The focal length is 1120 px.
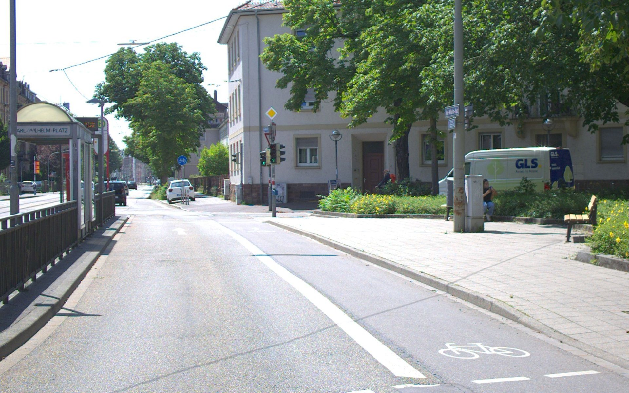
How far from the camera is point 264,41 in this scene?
59659mm

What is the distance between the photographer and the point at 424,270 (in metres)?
17.5

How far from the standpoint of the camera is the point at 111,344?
10567mm

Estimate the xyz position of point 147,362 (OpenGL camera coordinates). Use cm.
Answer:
(-141, -144, -960)

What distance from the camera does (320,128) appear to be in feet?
194

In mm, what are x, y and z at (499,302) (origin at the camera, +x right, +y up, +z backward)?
(2218, -1292, -13324)

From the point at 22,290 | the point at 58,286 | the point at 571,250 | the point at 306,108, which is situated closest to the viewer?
the point at 22,290

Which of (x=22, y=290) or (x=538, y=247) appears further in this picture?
(x=538, y=247)

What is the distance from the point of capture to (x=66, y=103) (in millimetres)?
23184

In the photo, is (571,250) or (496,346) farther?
(571,250)

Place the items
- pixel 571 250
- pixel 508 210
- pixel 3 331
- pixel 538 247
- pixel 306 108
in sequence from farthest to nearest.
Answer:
pixel 306 108 > pixel 508 210 > pixel 538 247 > pixel 571 250 > pixel 3 331

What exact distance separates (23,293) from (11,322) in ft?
6.98

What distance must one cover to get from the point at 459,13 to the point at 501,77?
321 cm

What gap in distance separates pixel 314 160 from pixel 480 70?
29.5m

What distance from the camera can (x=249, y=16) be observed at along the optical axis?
198 feet

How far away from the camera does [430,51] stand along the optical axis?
38.5 meters

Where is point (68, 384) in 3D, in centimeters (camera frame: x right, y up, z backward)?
(-185, -145, -851)

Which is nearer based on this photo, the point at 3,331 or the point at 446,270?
the point at 3,331

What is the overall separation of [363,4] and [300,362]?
42287mm

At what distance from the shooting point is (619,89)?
33946 mm

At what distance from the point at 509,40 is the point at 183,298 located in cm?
1597

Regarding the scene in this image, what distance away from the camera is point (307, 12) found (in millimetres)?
51264

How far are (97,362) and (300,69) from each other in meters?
43.4
